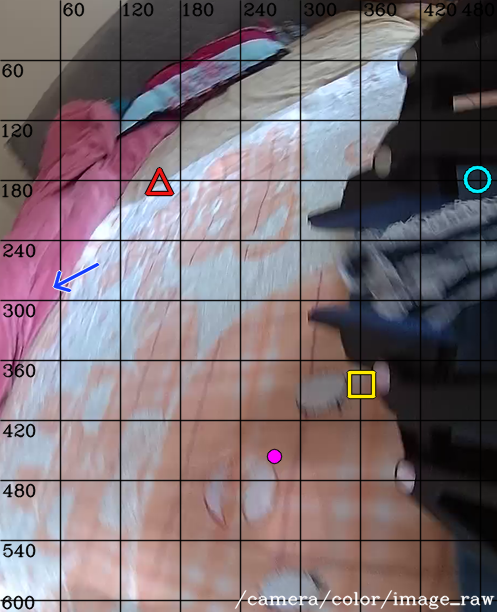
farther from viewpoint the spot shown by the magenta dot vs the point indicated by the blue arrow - The point indicated by the blue arrow.
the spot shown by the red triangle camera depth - 25 inches.
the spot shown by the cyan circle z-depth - 7 inches.
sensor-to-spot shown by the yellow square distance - 7 inches.
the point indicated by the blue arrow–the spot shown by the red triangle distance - 12 inches.
